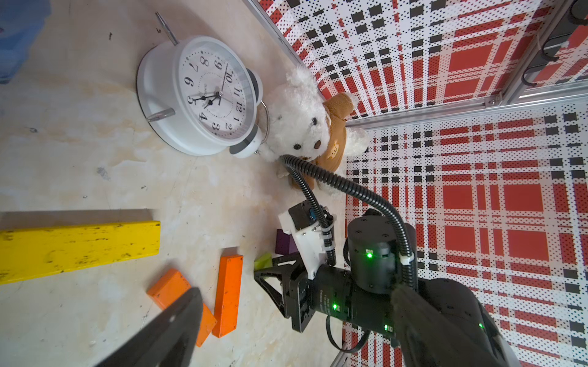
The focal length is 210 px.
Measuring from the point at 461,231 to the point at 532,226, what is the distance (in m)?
0.149

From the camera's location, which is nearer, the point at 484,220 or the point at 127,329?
the point at 127,329

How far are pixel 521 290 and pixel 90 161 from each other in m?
0.863

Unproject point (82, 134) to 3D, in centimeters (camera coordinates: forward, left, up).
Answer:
(16.2, 16.8, 3.5)

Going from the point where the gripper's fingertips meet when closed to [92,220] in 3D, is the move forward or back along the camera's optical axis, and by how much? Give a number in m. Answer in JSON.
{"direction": "forward", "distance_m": 0.071}

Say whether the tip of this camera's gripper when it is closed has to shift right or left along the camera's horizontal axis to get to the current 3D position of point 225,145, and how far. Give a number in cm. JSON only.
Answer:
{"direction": "left", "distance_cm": 7.6}

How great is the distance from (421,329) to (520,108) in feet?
2.611

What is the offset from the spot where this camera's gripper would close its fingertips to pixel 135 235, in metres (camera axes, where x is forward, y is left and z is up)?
(0.084, 0.140, 0.007)

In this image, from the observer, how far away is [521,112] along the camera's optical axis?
57.4 centimetres

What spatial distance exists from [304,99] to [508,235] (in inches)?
25.77

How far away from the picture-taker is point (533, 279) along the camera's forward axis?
515 millimetres

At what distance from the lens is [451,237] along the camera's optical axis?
610mm

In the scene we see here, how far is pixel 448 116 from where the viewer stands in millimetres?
645

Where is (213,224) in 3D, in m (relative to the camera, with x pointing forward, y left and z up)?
(0.264, 0.106, -0.051)

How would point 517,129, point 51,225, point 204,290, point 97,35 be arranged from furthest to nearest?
point 517,129 > point 204,290 > point 97,35 > point 51,225

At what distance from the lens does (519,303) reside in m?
0.523

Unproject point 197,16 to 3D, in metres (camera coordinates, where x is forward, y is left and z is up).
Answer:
(0.249, 0.119, 0.186)

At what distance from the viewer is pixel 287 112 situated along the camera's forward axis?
0.298m

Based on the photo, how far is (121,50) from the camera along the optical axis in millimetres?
184

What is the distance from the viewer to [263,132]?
1.015ft

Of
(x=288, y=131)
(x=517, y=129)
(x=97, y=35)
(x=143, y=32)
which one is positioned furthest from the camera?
(x=517, y=129)

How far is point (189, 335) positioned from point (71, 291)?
0.145 m

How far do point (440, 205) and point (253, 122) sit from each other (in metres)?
0.641

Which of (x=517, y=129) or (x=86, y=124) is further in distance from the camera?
(x=517, y=129)

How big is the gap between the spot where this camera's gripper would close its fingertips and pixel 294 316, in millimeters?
204

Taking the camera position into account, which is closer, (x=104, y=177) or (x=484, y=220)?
(x=104, y=177)

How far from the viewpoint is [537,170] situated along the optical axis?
1.777ft
